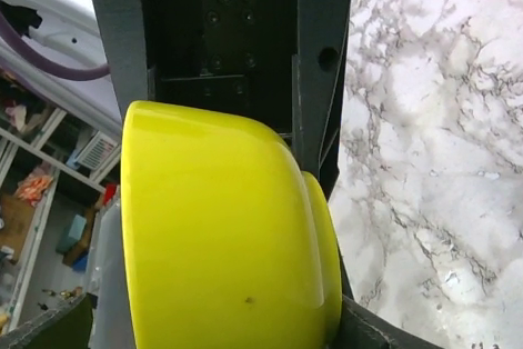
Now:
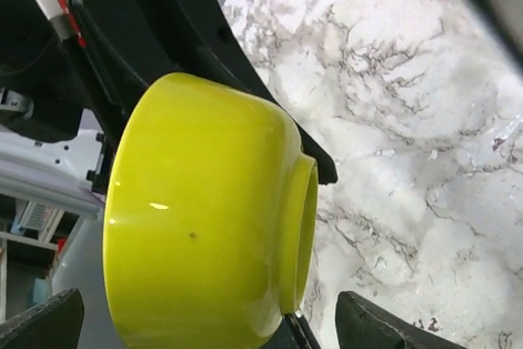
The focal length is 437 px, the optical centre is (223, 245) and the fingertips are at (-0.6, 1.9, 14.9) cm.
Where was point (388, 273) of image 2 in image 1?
[458, 291]
